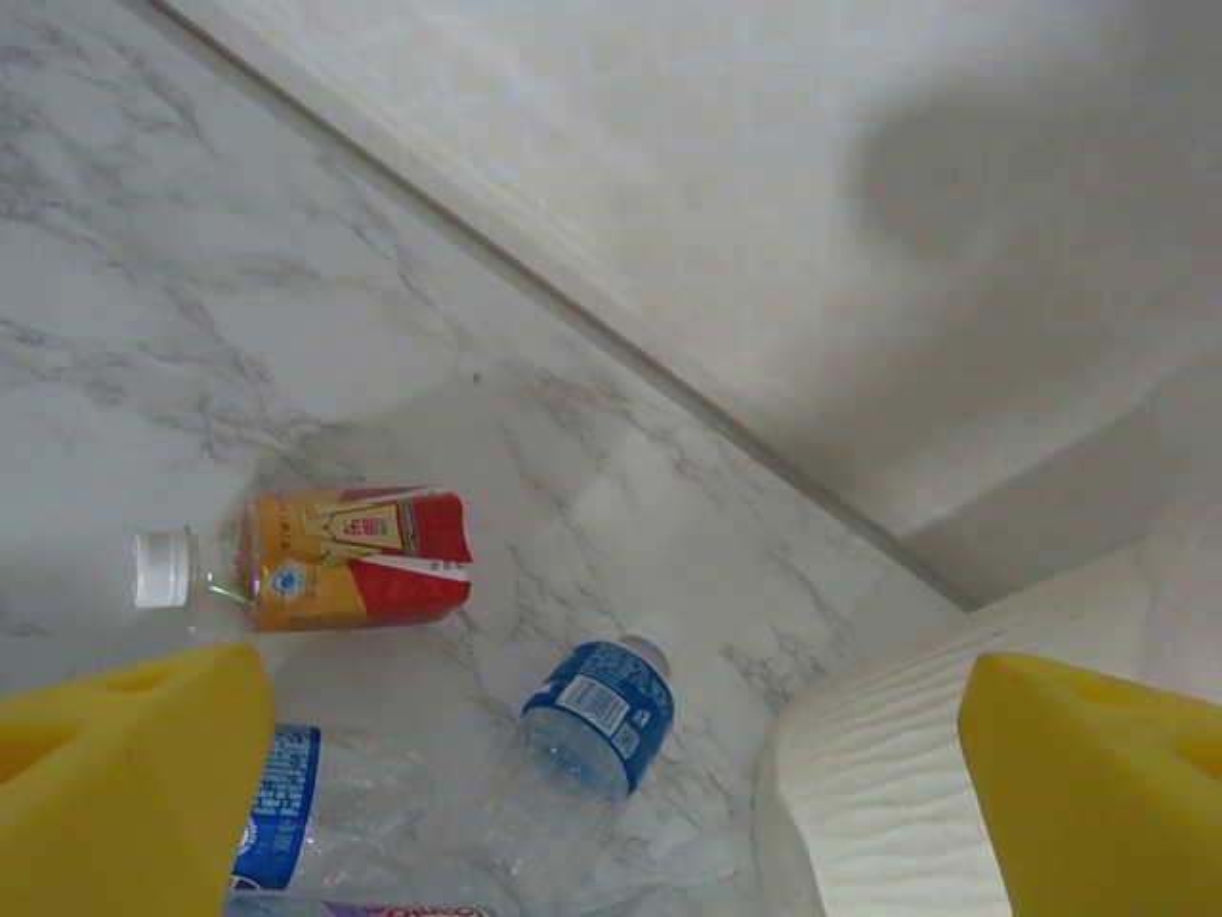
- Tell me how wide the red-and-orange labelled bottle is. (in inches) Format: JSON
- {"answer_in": 2.2}
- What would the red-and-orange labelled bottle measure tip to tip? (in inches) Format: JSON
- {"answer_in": 5.1}
